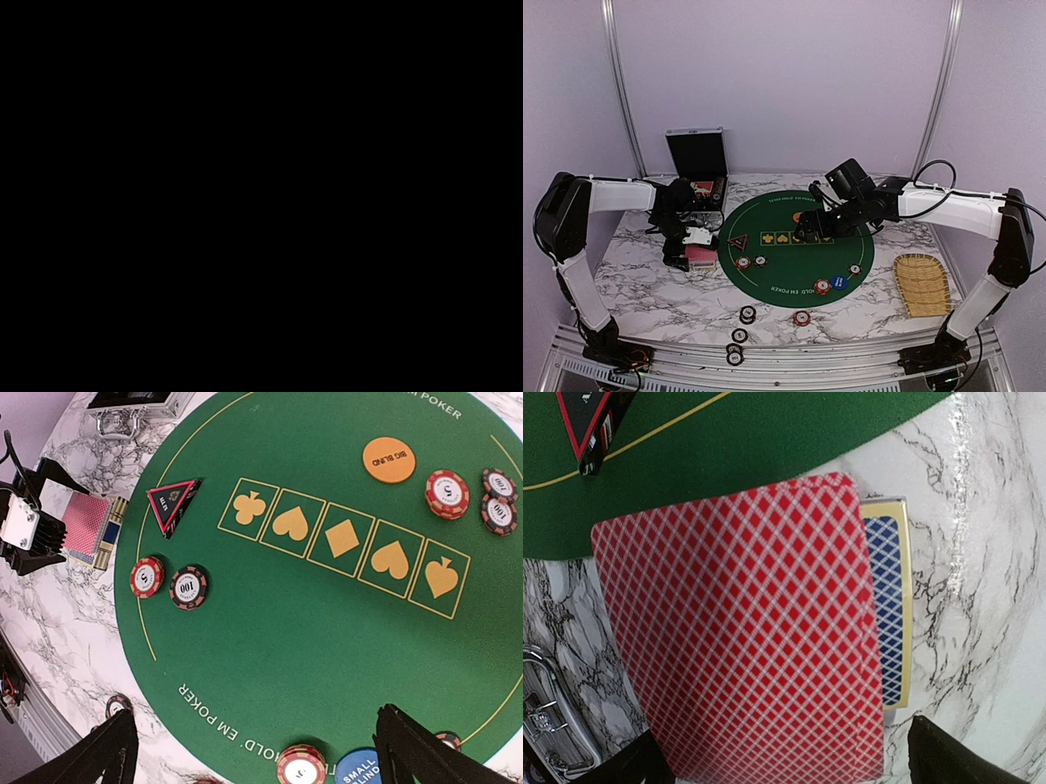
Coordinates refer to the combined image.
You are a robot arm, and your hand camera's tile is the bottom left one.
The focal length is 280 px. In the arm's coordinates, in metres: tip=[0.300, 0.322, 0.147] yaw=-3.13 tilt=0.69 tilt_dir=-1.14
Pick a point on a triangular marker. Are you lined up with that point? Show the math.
Triangular marker: pixel (172, 504)
Where the gripper would land if lowered straight down: (308, 675)
Error right in the picture ≈ -0.128 m
Error up in the picture ≈ 0.164 m
Picture right, in the arm's axes = (cos(yaw), sin(yaw)) = (cos(-3.13), sin(-3.13)) = (-1.000, -0.012)
Picture up, in the arm's axes = (-sin(yaw), cos(yaw)) = (0.012, -1.000)
Move = error right × picture right + error up × picture up = -0.128 × (-1.000, -0.012) + 0.164 × (0.012, -1.000) = (0.130, -0.162) m
Goal = tip + move = (0.300, 0.322) + (0.130, -0.162) = (0.430, 0.160) m
Distance to move = √(0.130² + (-0.162)²) = 0.208 m
Lined up (within 0.02 m)? 0.208 ≥ 0.02, so no
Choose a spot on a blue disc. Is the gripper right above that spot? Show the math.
Blue disc: pixel (359, 769)
Where the gripper would land if lowered straight down: (308, 675)
Error right in the picture ≈ 0.044 m
Error up in the picture ≈ -0.085 m
Picture right, in the arm's axes = (cos(yaw), sin(yaw)) = (cos(-3.13), sin(-3.13)) = (-1.000, -0.012)
Picture up, in the arm's axes = (-sin(yaw), cos(yaw)) = (0.012, -1.000)
Move = error right × picture right + error up × picture up = 0.044 × (-1.000, -0.012) + (-0.085) × (0.012, -1.000) = (-0.045, 0.084) m
Goal = tip + move = (0.300, 0.322) + (-0.045, 0.084) = (0.255, 0.406) m
Distance to move = √((-0.045)² + 0.084²) = 0.095 m
Lined up (within 0.02 m)? 0.095 ≥ 0.02, so no
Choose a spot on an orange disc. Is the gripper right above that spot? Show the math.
Orange disc: pixel (390, 459)
Where the gripper would land if lowered straight down: (308, 675)
Error right in the picture ≈ 0.087 m
Error up in the picture ≈ 0.182 m
Picture right, in the arm's axes = (cos(yaw), sin(yaw)) = (cos(-3.13), sin(-3.13)) = (-1.000, -0.012)
Picture up, in the arm's axes = (-sin(yaw), cos(yaw)) = (0.012, -1.000)
Move = error right × picture right + error up × picture up = 0.087 × (-1.000, -0.012) + 0.182 × (0.012, -1.000) = (-0.085, -0.183) m
Goal = tip + move = (0.300, 0.322) + (-0.085, -0.183) = (0.215, 0.139) m
Distance to move = √((-0.085)² + (-0.183)²) = 0.202 m
Lined up (within 0.02 m)? 0.202 ≥ 0.02, so no
